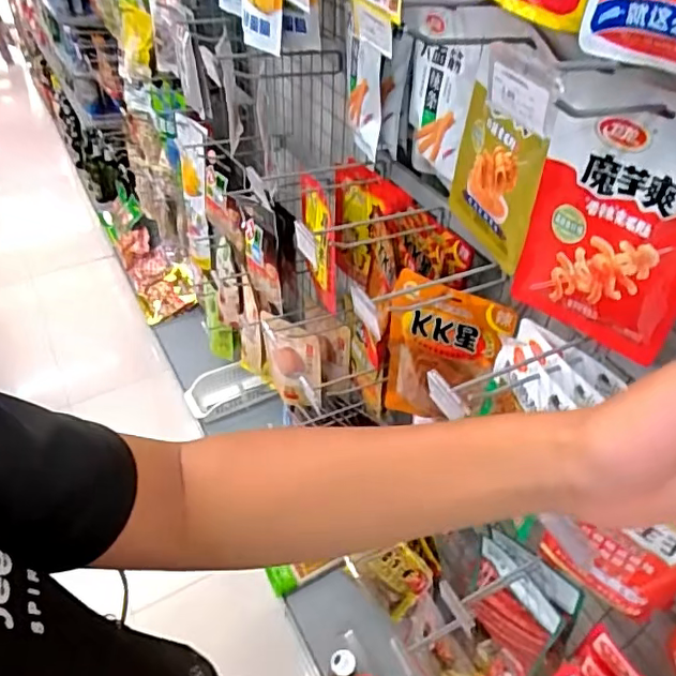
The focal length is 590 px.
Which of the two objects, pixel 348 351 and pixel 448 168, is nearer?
pixel 448 168

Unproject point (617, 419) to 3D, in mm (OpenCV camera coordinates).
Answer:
(117, 34, 244)

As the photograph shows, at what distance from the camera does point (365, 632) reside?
1347 millimetres

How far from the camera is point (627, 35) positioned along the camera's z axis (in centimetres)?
39.8

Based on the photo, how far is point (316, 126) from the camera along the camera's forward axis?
4.437 feet

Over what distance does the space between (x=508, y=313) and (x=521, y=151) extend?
0.663 ft

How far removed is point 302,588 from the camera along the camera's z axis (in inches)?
57.60

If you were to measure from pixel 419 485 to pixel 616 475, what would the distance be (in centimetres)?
10.2

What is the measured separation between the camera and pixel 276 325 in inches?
48.31

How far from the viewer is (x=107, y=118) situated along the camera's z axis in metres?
2.391

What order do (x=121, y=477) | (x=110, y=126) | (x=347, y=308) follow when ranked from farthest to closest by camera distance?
(x=110, y=126)
(x=347, y=308)
(x=121, y=477)

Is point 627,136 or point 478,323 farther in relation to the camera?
point 478,323

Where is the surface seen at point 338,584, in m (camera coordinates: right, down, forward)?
(0.001, 0.594, 1.428)

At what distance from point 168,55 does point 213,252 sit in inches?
18.35

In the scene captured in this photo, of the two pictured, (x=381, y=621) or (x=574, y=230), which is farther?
(x=381, y=621)

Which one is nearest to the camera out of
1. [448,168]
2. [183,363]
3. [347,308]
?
[448,168]

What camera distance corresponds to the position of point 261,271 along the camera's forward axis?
1206 mm

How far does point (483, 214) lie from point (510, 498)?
524mm

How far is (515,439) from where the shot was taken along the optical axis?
28.4 cm

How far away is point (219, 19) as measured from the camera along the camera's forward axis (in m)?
1.114

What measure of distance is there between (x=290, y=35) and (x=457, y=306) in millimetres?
471

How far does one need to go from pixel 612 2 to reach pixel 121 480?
435mm

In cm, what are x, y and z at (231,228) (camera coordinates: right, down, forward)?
(-24.7, -25.5, 139.7)
